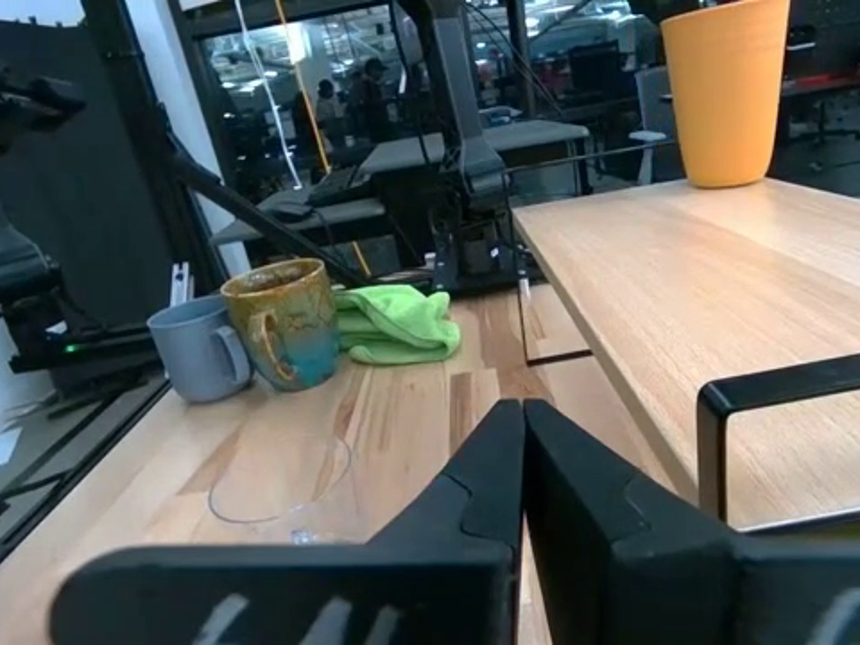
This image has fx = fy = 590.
I need to point straight at the tan cup seen at <724, 42>. How much left/right, how much up/down?
(1) left by 16 cm and up by 10 cm (2) right by 16 cm and up by 10 cm (3) right by 16 cm and down by 10 cm (4) left by 16 cm and down by 10 cm
=> 2
how far forward along the gripper's pointing direction is the tan cup seen at <724, 42> relative to the finger tips
(1) 8 cm (2) 16 cm (3) 35 cm (4) 4 cm
=> 3
